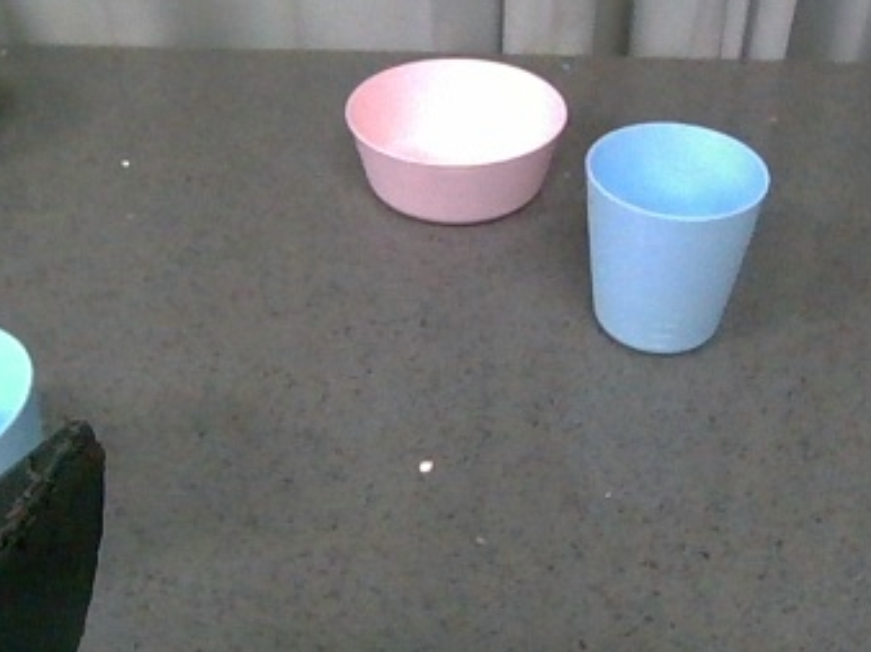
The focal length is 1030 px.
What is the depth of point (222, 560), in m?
0.37
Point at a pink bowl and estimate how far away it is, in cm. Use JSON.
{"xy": [457, 132], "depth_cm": 62.5}
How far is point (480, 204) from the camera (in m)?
0.54
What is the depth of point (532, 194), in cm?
56.6
